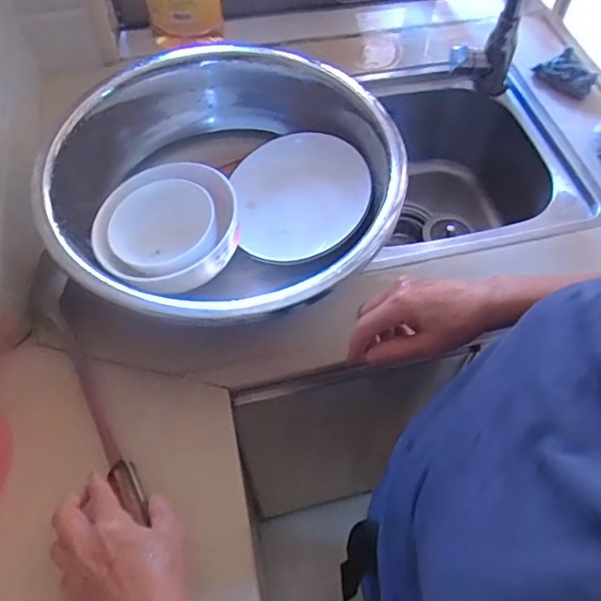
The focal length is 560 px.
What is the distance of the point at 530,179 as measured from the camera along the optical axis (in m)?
0.935

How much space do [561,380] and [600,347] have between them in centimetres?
2.7

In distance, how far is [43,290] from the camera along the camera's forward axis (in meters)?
0.644

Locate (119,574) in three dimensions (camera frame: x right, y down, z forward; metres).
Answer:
(-0.125, 0.189, 0.422)

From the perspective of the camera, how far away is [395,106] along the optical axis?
876 mm

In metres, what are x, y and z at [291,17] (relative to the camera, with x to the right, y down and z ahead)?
(-0.015, -0.517, 0.986)

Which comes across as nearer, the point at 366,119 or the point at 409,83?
the point at 366,119

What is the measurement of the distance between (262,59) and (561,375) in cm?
54.4

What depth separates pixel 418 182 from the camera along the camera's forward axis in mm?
992

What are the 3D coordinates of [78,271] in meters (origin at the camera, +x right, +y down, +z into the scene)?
(-0.194, -0.028, 0.505)

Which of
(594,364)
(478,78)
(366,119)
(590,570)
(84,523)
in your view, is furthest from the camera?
(478,78)

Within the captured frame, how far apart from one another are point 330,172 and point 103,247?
0.275m

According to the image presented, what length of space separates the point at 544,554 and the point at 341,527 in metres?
1.157

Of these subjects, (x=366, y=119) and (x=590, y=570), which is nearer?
(x=590, y=570)

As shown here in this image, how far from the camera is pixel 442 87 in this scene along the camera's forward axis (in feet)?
2.842

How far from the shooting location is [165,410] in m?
0.584

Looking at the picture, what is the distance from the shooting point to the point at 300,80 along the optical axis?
26.95 inches

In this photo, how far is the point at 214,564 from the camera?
1.765 feet

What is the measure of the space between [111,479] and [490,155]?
2.457 ft

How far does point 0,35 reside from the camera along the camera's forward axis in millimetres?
779

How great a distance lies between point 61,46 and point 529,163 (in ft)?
2.467

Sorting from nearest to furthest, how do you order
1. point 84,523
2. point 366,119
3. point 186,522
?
point 84,523 < point 186,522 < point 366,119

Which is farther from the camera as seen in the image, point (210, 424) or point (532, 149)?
point (532, 149)
